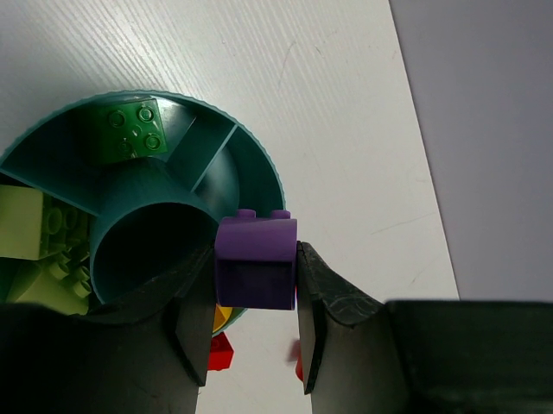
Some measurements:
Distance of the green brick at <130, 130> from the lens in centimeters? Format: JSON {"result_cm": 18.6}
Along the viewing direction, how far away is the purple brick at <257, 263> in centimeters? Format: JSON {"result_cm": 13.3}
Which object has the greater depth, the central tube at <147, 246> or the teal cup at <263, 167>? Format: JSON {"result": "central tube"}
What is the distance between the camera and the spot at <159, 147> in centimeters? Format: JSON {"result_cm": 19.5}
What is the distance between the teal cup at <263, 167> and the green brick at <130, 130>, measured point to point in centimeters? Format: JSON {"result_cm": 7.7}
